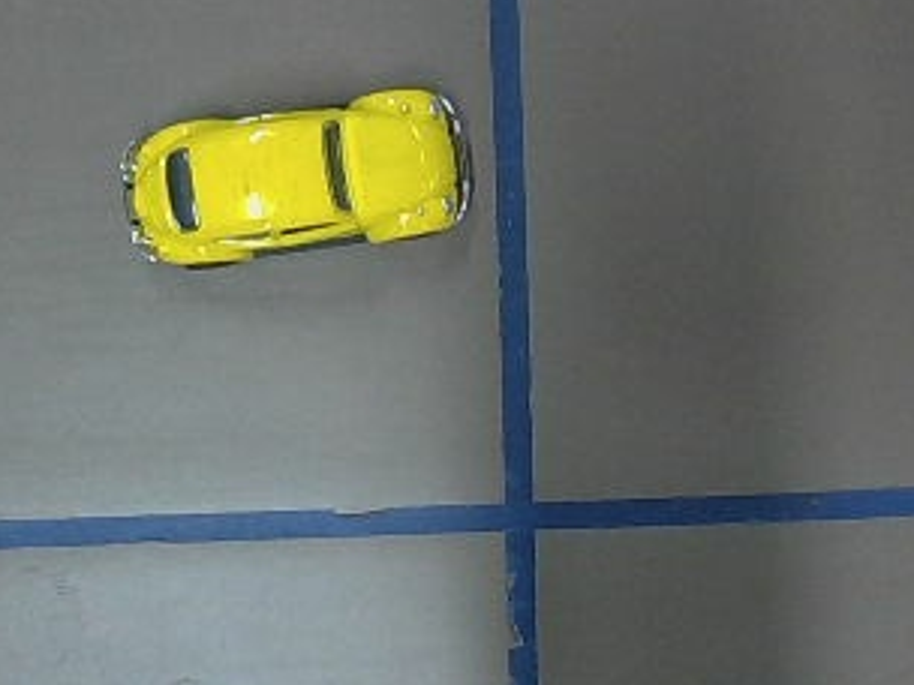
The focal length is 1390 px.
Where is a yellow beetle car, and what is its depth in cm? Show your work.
Pixel: (220, 190)
Endpoints: (128, 206), (467, 153)
Apparent size = √((467 - 128)² + (206 - 153)²) = 343 px
Physical size ≈ 11.2 cm
Depth = focal length · physical size / apparent size = 1390 · 11.2 / 343 = 45.4 cm
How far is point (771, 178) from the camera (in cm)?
47.0
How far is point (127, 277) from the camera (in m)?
0.476
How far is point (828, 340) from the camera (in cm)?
47.6
